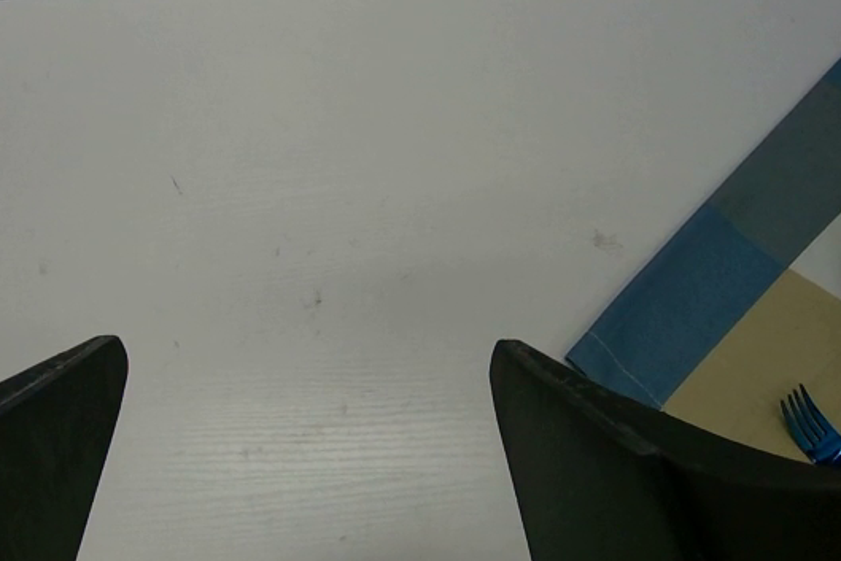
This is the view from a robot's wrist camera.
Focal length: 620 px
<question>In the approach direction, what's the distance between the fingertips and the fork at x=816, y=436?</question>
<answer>about 7.5 centimetres</answer>
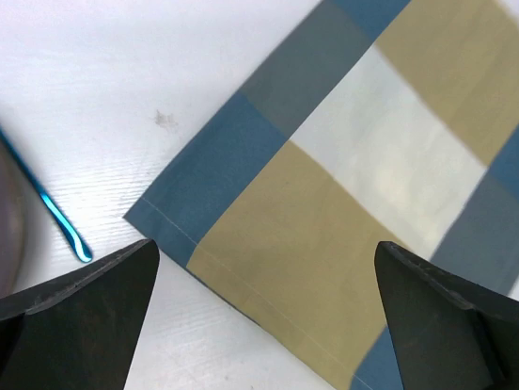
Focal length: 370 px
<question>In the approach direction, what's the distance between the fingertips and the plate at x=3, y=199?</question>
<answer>about 9.3 centimetres</answer>
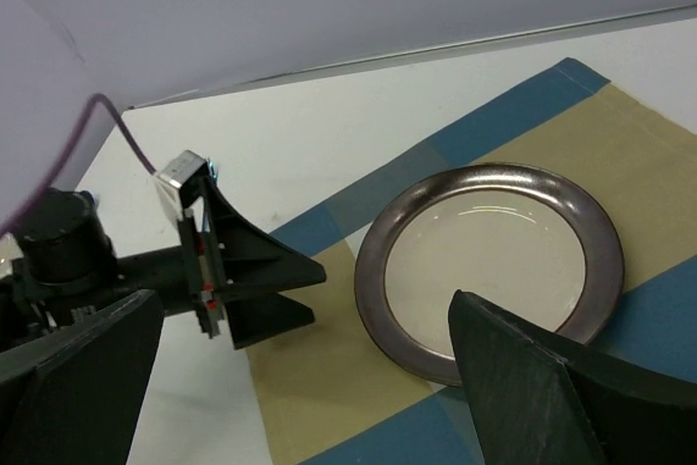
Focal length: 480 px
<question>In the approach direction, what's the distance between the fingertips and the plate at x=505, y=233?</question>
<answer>about 20.9 centimetres</answer>
